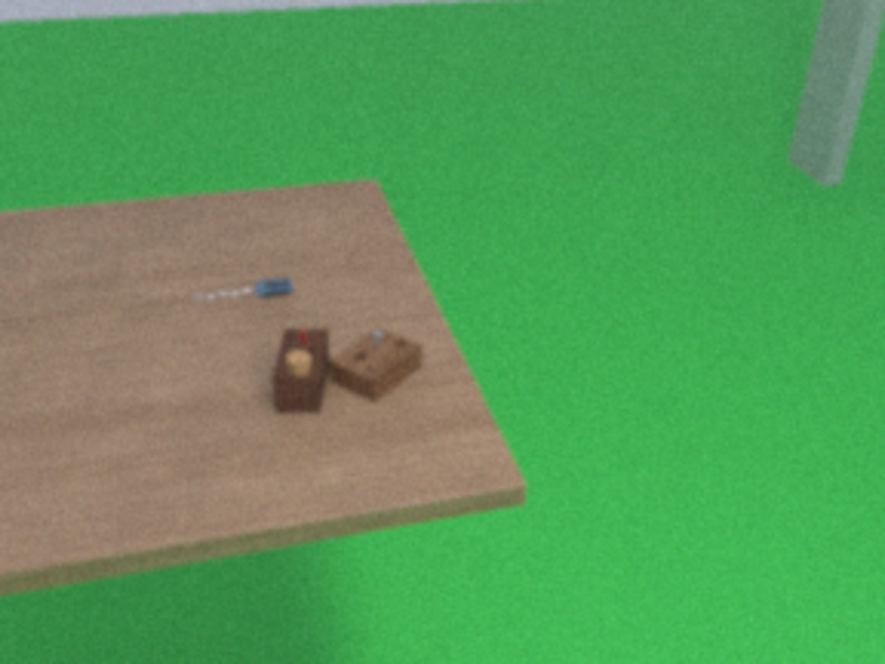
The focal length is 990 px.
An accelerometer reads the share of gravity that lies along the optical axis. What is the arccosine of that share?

~56°

